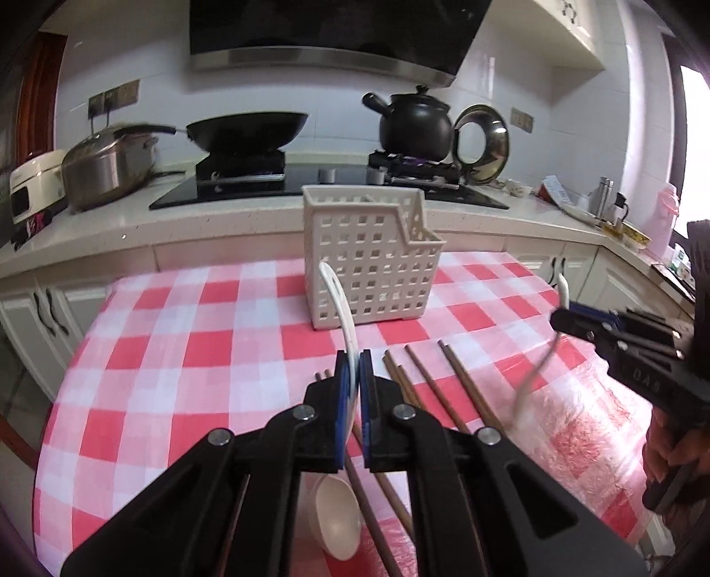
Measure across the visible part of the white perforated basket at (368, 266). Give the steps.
True span ≈ 16.2 cm
Opposite edges: (372, 186), (375, 322)
Span in the image = √((375 − 372)² + (322 − 186)²) = 136 px
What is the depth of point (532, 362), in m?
0.283
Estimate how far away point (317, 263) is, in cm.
26.1
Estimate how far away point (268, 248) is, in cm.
43.0
